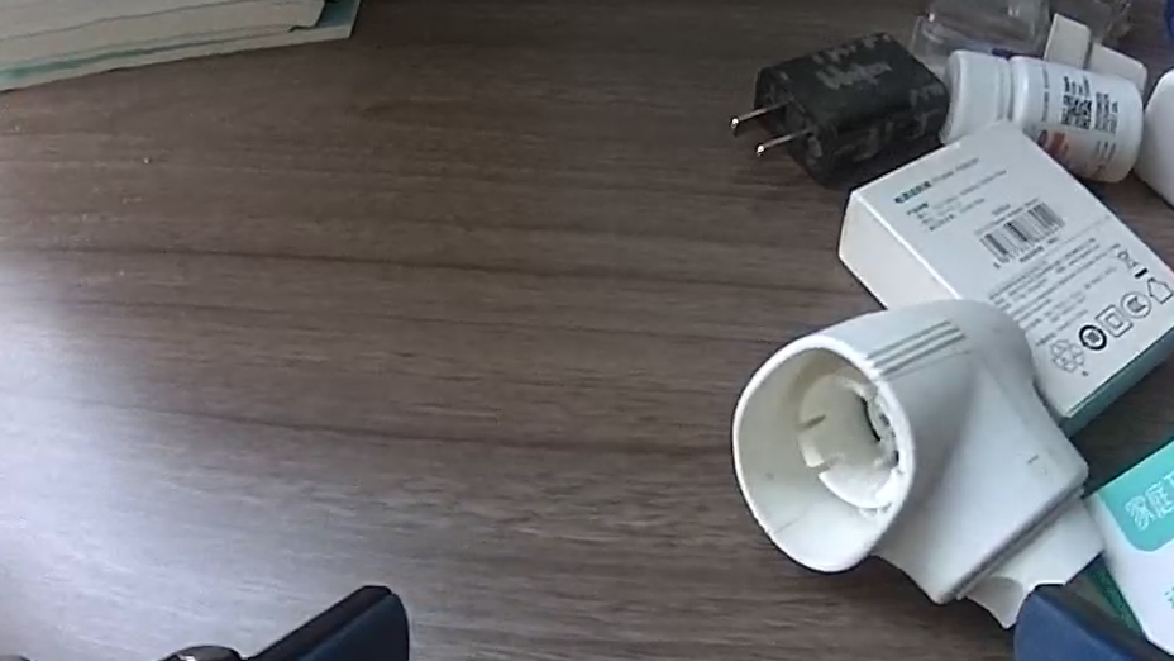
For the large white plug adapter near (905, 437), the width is 0.062 m.
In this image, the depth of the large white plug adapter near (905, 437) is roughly 0.159 m.
